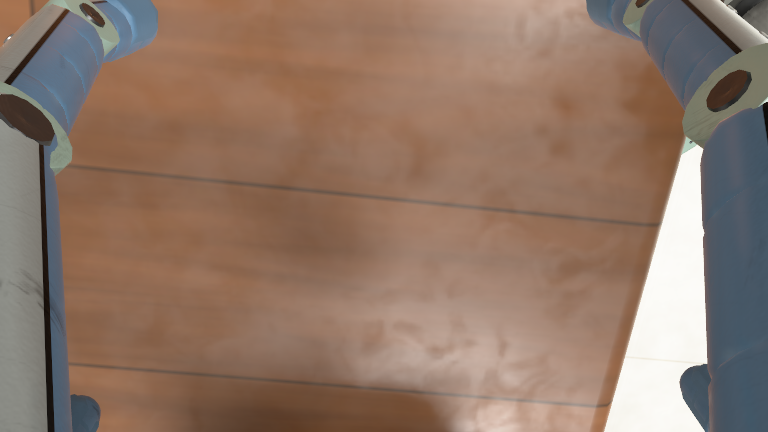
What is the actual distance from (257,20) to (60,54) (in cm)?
26.4

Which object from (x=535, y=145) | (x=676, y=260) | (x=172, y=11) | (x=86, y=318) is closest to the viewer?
(x=172, y=11)

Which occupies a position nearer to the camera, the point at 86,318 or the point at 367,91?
the point at 367,91

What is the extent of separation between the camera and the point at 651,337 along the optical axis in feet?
4.56

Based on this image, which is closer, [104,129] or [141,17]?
[141,17]

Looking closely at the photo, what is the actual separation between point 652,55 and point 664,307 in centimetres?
142.2

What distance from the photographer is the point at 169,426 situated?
42.1 centimetres

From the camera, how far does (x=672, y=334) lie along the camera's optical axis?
1388 mm

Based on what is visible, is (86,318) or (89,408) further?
(86,318)

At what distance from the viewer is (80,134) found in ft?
1.16

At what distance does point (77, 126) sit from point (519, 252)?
0.934 ft

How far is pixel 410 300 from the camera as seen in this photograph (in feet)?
1.30

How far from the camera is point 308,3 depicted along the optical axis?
0.34 metres

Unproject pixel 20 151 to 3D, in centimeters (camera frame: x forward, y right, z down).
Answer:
(6.5, -4.0, -0.7)

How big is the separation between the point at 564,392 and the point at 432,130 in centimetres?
21.4

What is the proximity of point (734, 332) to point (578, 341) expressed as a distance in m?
0.38

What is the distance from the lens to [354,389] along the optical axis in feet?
1.37

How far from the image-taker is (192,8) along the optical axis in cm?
33.3

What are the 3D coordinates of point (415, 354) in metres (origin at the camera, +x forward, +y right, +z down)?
(0.409, 0.022, 0.096)

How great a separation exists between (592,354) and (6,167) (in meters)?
0.41

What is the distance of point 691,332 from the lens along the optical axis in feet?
4.55

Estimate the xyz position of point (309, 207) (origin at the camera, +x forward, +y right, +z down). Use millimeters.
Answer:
(373, -47, -5)

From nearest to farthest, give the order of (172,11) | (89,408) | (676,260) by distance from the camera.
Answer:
(89,408)
(172,11)
(676,260)
